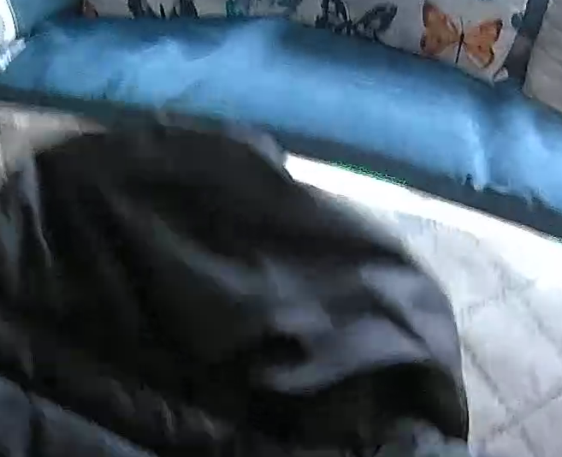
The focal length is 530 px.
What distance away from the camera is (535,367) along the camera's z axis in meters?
0.188

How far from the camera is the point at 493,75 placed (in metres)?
1.300

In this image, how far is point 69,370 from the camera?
13.5cm

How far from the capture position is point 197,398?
0.437 feet

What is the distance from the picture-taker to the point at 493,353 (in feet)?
0.627

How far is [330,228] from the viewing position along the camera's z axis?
157mm

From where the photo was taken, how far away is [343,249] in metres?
0.155

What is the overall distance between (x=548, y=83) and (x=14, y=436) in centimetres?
150.3

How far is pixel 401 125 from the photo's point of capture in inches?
41.41

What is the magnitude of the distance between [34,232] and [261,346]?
0.082 m

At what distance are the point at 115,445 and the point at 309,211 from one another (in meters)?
0.087

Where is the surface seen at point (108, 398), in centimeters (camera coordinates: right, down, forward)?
(-4.6, 4.5, 13.1)

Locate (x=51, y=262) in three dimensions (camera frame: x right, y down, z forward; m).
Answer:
(-0.070, 0.009, 0.151)

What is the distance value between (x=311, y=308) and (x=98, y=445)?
6.8 centimetres

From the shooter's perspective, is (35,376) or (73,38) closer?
(35,376)

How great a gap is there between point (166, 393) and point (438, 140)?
982 mm

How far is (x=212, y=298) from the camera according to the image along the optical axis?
0.140 metres

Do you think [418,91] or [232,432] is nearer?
[232,432]

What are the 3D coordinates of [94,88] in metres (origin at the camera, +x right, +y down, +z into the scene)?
(-0.410, -0.338, 1.134)
